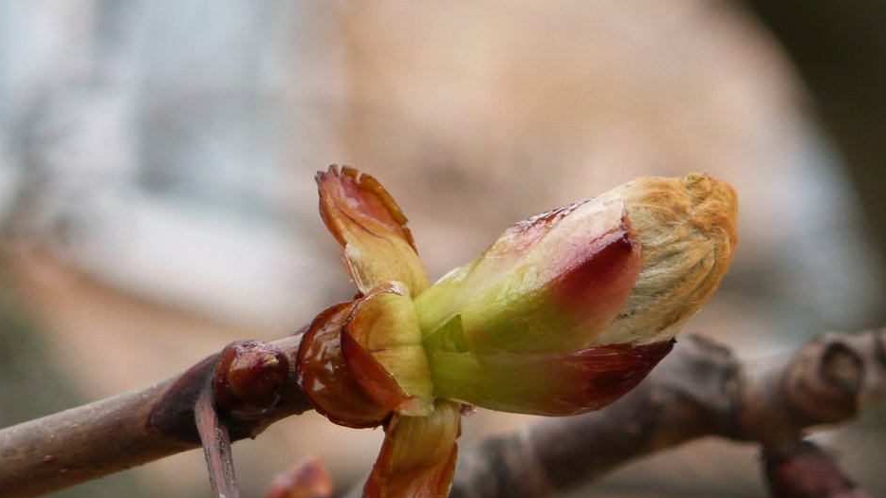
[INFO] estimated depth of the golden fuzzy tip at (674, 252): 10.1 cm
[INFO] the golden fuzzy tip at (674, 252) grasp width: 1.1 cm
